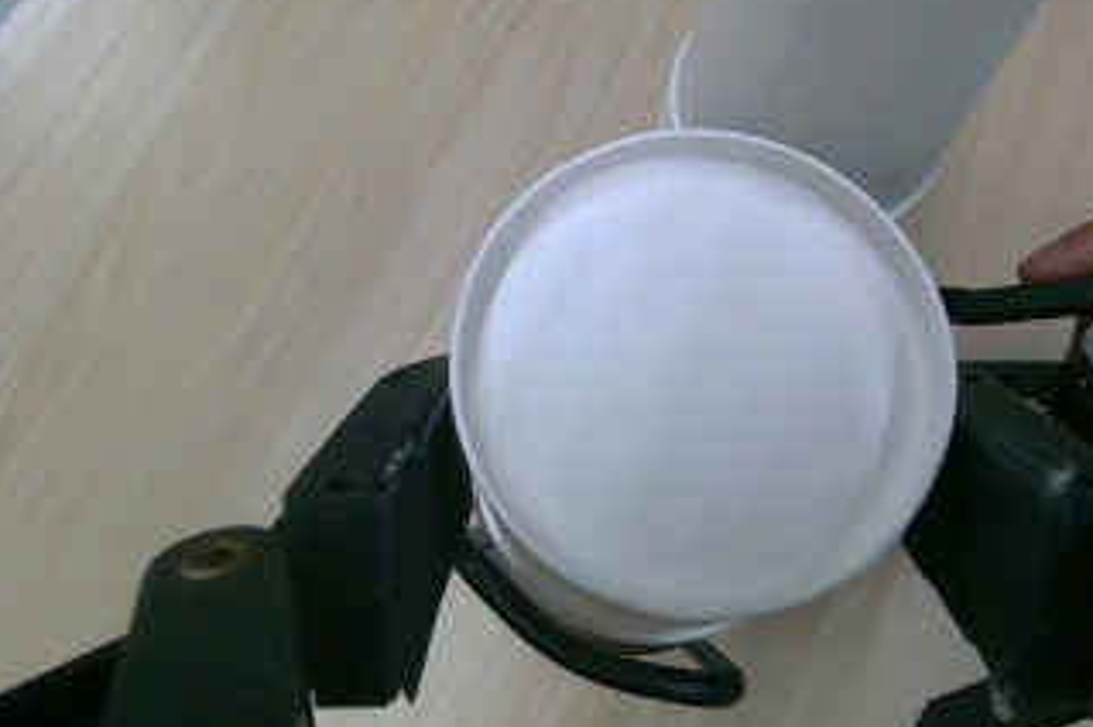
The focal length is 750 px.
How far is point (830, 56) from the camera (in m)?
0.143
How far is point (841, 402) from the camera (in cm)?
8.0
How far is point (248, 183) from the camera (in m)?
0.301
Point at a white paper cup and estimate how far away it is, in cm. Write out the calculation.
Location: (704, 354)
Edges: (466, 453), (937, 296)
Size in pixels = √((937 - 466)² + (453 - 296)²) = 496 px
Actual size ≈ 5.4 cm
Depth = focal length · actual size / size in pixels = 750 · 5.4 / 496 = 8.2 cm
